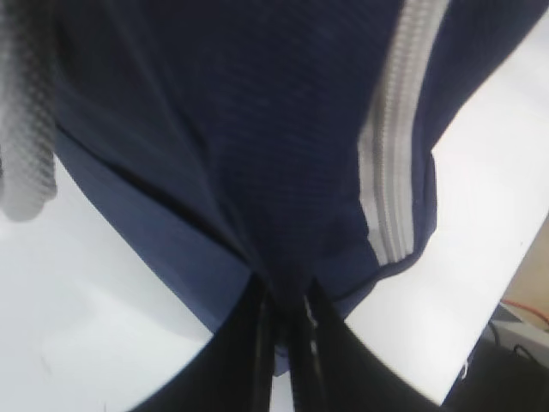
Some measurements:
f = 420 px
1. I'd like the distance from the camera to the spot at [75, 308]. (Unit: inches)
9.8 inches
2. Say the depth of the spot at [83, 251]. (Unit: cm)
25.8 centimeters
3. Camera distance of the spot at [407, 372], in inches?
10.2 inches
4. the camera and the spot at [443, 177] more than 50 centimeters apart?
no
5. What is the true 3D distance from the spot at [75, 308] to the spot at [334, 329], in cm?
21.2 centimeters
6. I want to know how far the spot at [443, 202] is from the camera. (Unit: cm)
29.1 centimeters
